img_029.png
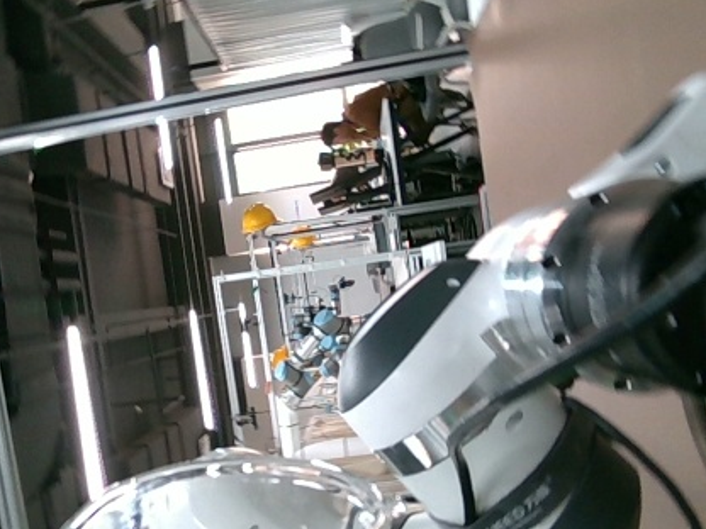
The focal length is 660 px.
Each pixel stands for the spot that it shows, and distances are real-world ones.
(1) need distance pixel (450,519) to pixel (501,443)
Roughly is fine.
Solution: Approx. 0.05 meters.
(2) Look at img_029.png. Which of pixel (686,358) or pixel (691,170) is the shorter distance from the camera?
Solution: Pixel (686,358).
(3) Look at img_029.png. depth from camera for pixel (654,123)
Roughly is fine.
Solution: Approx. 0.29 meters.
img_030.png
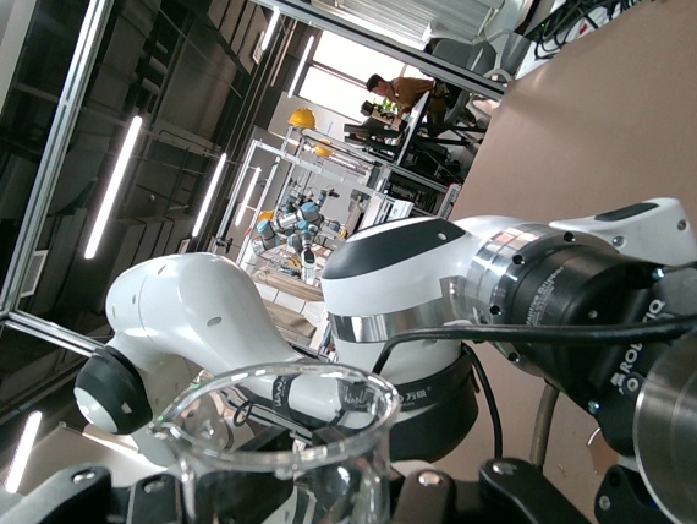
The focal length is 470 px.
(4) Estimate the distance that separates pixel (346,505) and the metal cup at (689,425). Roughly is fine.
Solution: Approx. 0.09 meters.
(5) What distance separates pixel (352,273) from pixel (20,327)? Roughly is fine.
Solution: Approx. 1.49 meters.
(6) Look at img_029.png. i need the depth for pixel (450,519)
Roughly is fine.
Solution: Approx. 0.34 meters.
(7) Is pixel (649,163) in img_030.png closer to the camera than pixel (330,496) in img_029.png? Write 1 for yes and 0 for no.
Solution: 0
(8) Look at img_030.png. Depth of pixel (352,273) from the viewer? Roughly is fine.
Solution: Approx. 0.34 meters.
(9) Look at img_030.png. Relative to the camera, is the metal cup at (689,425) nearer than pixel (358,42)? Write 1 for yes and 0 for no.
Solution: 1
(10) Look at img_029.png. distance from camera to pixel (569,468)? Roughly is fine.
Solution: Approx. 0.33 meters.
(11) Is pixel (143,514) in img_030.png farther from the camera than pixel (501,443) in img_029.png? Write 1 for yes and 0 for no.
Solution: 0
